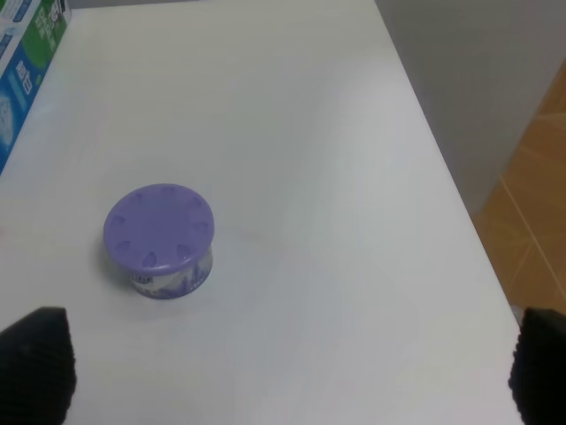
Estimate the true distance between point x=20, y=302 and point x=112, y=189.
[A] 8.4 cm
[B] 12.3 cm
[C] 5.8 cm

[B] 12.3 cm

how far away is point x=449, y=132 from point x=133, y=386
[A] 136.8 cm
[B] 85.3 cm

[B] 85.3 cm

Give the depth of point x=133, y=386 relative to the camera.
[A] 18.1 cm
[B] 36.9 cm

[B] 36.9 cm

